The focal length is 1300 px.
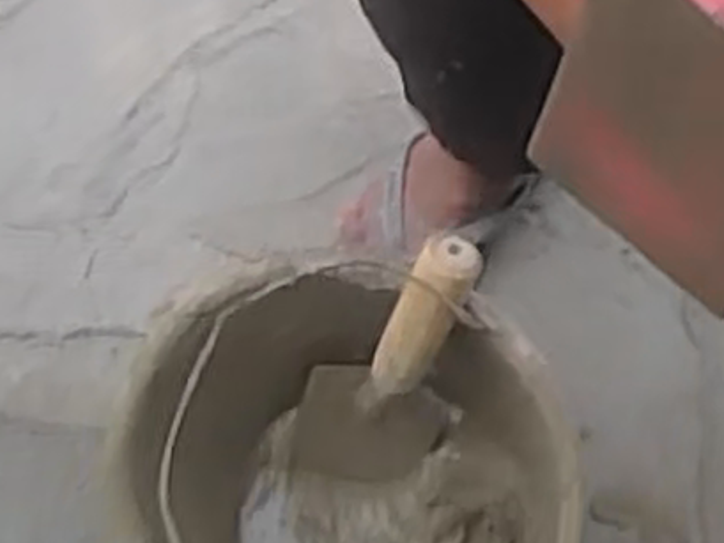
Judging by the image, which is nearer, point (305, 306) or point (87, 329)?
point (305, 306)

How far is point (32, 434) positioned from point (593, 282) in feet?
1.405

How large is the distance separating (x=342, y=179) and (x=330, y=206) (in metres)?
0.026

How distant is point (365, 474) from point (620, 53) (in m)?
0.618

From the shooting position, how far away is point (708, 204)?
1.070 feet

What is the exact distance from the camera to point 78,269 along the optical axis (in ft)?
3.348

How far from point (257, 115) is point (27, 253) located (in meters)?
0.204

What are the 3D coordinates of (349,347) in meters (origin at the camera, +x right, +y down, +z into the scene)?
(-0.007, 0.051, 0.862)

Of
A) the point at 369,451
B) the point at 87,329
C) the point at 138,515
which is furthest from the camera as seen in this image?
the point at 87,329

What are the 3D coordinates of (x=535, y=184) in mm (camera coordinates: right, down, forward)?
(135, -67, 1002)

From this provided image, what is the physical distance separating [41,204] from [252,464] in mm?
285

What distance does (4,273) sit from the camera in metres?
1.020

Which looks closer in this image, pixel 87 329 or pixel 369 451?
pixel 369 451

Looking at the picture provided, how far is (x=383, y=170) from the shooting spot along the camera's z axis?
1.011 meters

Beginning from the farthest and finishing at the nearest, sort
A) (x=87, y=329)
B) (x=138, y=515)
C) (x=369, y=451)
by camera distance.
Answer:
(x=87, y=329)
(x=369, y=451)
(x=138, y=515)

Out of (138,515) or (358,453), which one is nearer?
(138,515)

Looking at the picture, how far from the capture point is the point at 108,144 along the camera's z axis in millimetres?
1056

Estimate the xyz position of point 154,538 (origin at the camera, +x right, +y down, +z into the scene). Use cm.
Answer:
(-11.6, 15.3, 75.1)

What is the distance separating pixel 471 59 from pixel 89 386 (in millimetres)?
420

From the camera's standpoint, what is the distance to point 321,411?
87.0 centimetres

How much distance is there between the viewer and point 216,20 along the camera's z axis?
42.62 inches

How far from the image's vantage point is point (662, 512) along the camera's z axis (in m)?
0.909

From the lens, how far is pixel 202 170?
104.2 centimetres
